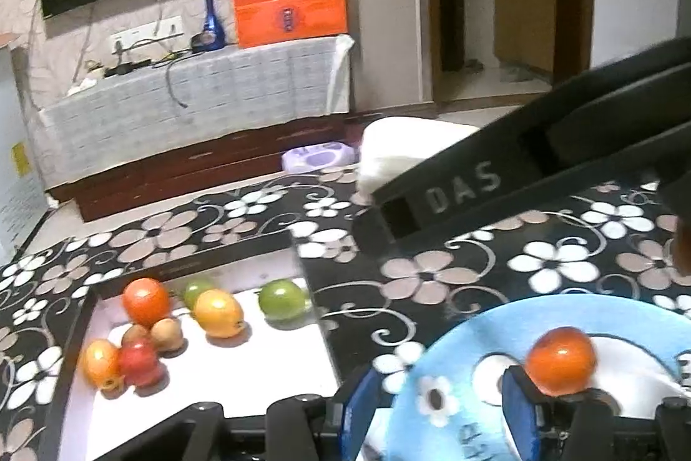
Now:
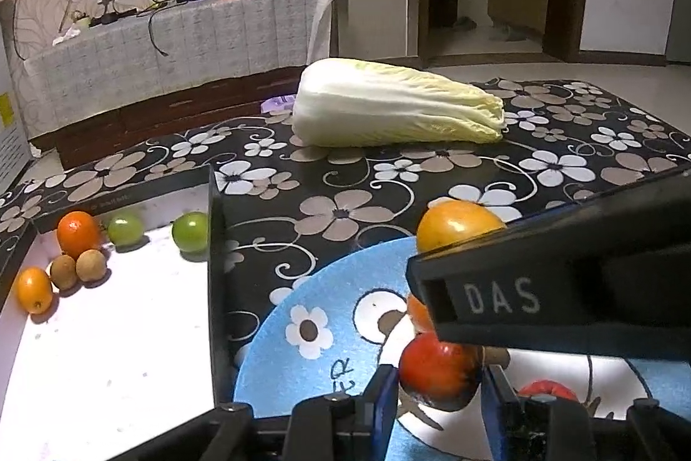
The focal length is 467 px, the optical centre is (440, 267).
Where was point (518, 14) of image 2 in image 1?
[525, 53]
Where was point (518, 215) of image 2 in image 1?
[594, 270]
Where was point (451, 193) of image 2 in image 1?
[527, 251]
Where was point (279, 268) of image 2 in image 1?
[377, 334]
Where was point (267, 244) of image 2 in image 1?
[358, 310]
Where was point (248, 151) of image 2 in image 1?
[310, 211]
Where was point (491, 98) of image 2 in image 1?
hidden
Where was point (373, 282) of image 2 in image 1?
[487, 347]
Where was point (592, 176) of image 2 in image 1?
[650, 225]
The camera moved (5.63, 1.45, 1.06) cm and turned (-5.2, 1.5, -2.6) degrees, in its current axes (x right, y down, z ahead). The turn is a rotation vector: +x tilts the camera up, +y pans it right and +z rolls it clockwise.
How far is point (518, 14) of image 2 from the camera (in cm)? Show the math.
In image 1: (525, 53)
Lens distortion: too large to triangulate
Estimated depth ~ 295.1 cm
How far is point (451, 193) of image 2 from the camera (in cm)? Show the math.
In image 1: (527, 251)
Lens distortion: small
With the camera's turn undone = (527, 251) rotated by (5.2, -1.5, 2.6) degrees = (517, 212)
Disparity in x = 517 - 451 = 66 px
Pixels from centre = 517 - 440 = 77 px
Depth = (focal length * move right - pixels from centre * move ahead) / disparity = (467 * 5.63 - 77 * 1.06) / 66 = (2629.21 - 81.62) / 66 = 2547.59 / 66 = 38.6 cm
